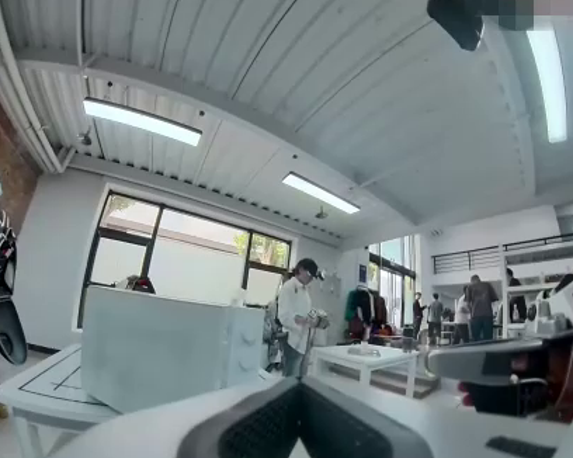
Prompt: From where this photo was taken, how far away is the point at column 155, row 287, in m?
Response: Roughly 2.840 m

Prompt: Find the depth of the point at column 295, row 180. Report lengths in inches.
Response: Roughly 94.4 in

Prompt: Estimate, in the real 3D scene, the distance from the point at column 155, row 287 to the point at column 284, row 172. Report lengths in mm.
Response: Roughly 2517 mm

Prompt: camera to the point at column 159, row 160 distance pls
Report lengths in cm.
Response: Roughly 278.4 cm

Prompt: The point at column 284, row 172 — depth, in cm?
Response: Roughly 292.3 cm

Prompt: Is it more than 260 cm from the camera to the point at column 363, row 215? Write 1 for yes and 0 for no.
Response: 1

